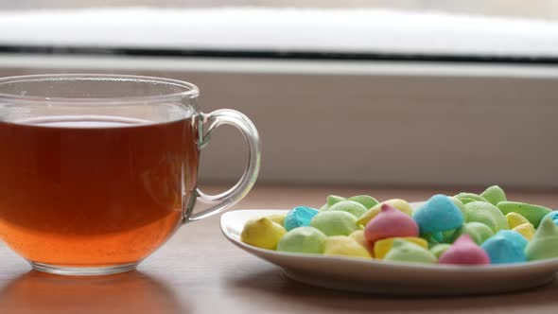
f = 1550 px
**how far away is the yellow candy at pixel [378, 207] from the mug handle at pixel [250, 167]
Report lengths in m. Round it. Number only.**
0.07

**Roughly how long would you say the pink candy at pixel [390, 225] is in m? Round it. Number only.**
0.02

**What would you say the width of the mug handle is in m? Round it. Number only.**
0.03

